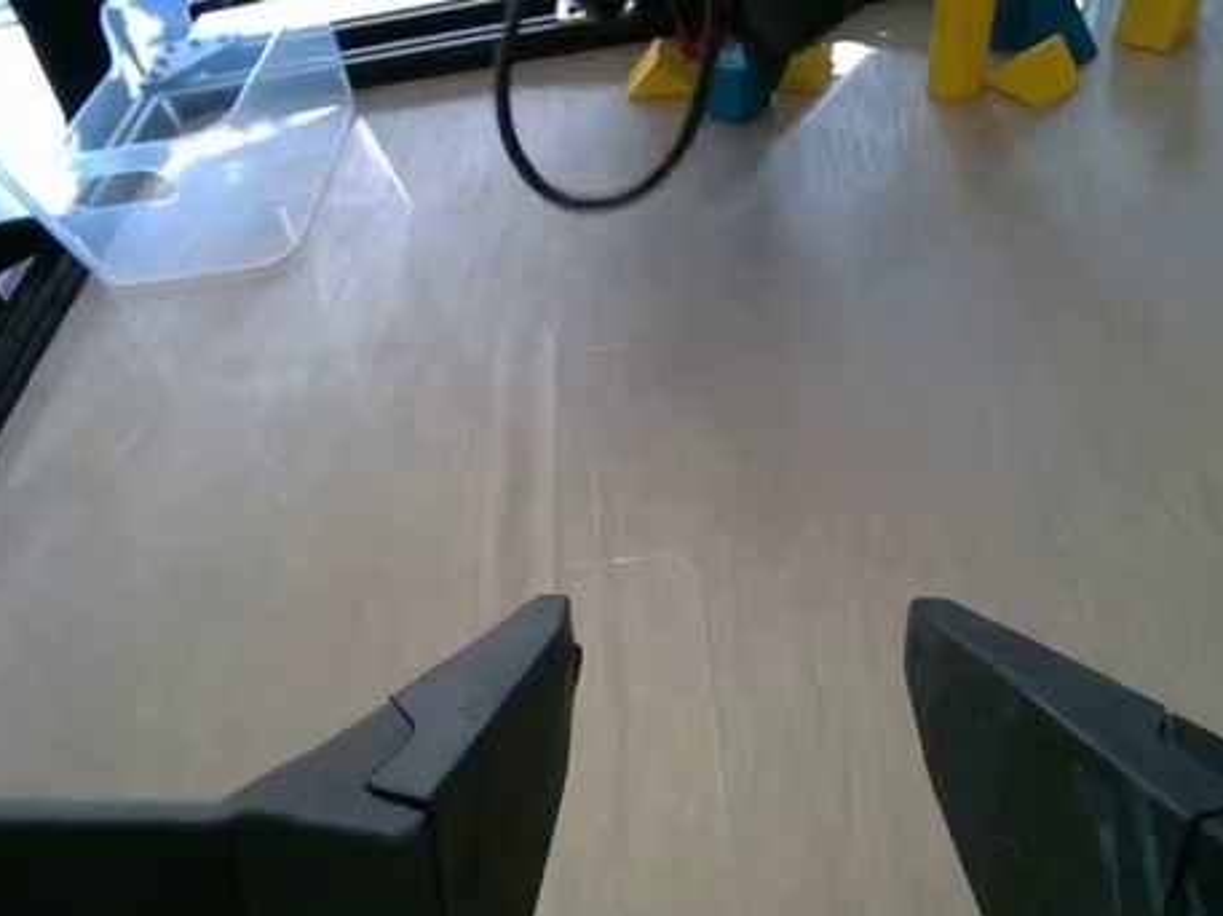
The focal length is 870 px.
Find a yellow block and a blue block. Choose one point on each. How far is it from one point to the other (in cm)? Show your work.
Yellow block: at (1037, 79), depth ≈ 44.0 cm
Blue block: at (739, 103), depth ≈ 46.5 cm
Gap in the image plane ≈ 15.0 cm
Depth gap = 46.5 − 44.0 = 2.5 cm
Total distance = √(gap in the image plane² + depth gap²) = √(15.0² + 2.5²) = 15.2 cm
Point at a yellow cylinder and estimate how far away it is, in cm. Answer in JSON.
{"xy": [959, 44], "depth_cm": 43.5}
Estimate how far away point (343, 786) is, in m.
0.062
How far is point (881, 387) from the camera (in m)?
0.348
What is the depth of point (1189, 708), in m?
0.255
